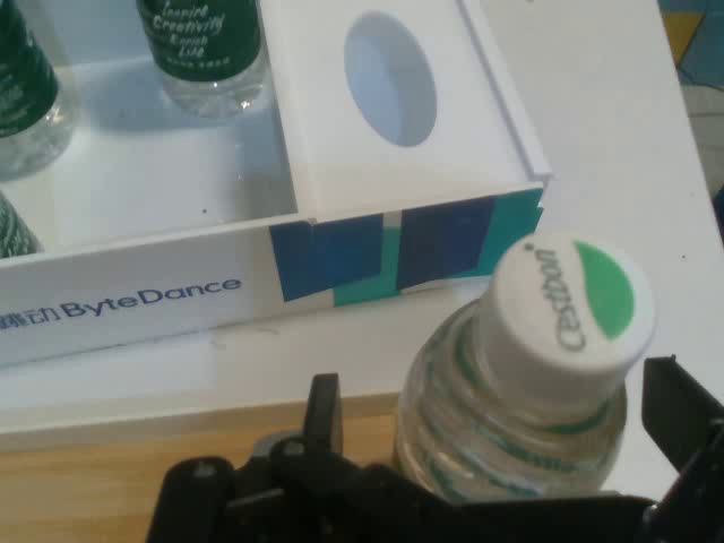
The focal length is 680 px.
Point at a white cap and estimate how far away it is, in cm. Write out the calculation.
Location: (567, 306)
Endpoints: (523, 406), (601, 244)
Size in the image = √((601 − 523)² + (406 − 244)²) = 180 px
Actual size ≈ 3.6 cm
Distance from the camera = focal length × actual size ÷ size in the image = 680 × 3.6 ÷ 180 = 13.6 cm
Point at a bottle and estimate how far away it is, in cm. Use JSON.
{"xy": [511, 412], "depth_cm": 14.4}
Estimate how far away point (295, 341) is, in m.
0.33
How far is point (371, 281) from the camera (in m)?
0.33
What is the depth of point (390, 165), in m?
0.29
